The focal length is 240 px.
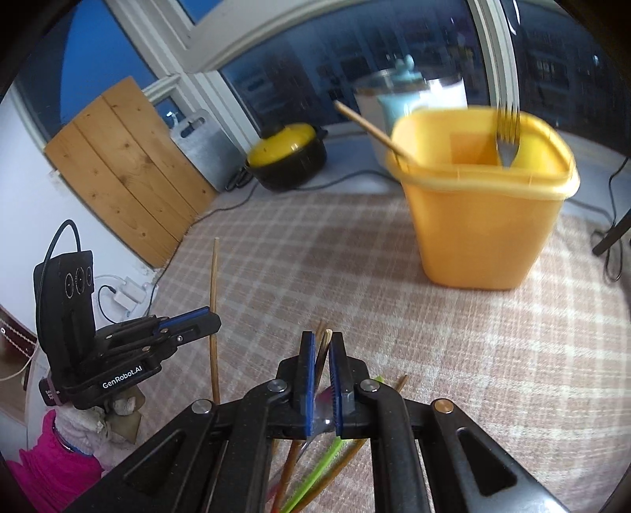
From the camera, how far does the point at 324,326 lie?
25.3 cm

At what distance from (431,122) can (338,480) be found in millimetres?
328

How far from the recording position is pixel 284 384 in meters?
0.078

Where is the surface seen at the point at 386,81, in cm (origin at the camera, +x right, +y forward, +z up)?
(10.1, 26.3, 28.3)

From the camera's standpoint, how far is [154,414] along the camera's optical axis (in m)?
0.269

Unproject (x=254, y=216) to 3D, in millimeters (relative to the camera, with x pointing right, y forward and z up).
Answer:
(-120, 440, 109)

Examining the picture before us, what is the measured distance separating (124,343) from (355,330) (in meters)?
0.226

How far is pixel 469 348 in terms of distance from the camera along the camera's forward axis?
178mm

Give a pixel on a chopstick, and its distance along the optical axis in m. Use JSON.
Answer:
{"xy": [371, 128], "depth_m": 0.121}

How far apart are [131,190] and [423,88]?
1.919ft

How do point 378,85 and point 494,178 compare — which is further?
point 378,85

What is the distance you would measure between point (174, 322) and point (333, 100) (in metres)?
0.566

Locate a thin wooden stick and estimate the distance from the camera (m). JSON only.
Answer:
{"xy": [325, 343], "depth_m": 0.112}

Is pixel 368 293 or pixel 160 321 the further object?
pixel 368 293

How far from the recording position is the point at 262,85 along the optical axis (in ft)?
1.587

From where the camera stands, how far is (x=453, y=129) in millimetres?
169

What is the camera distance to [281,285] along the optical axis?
31.1cm

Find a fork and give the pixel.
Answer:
(507, 134)

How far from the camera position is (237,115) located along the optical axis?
564 millimetres

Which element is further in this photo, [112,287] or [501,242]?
[112,287]
